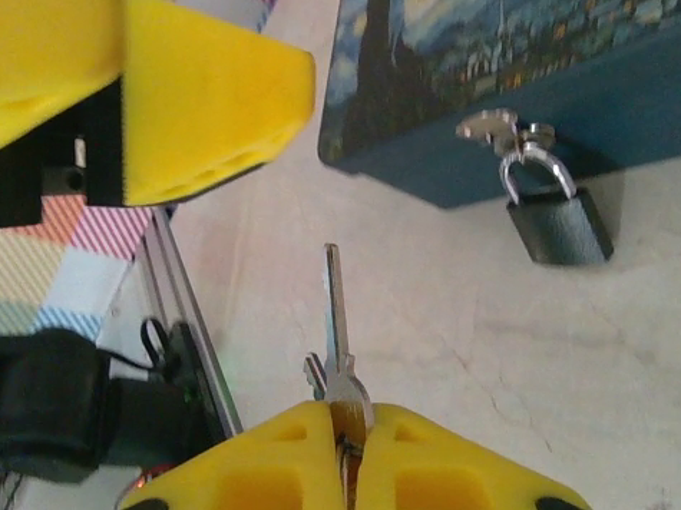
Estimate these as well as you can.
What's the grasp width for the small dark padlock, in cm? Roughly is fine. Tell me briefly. Close to 3 cm.
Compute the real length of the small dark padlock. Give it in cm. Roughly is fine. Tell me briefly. About 5 cm.
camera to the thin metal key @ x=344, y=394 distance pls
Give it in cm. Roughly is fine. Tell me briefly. It's about 9 cm away.
